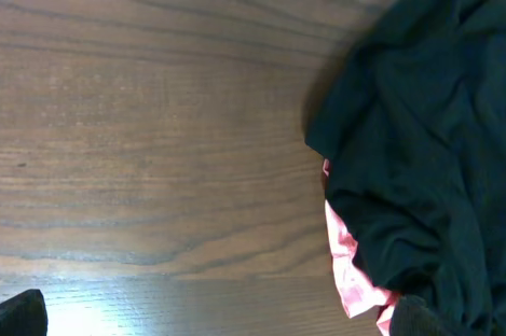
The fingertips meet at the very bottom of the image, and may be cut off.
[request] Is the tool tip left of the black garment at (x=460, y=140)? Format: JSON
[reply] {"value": true}
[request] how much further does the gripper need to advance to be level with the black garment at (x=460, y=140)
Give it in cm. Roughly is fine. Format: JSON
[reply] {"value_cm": 23}
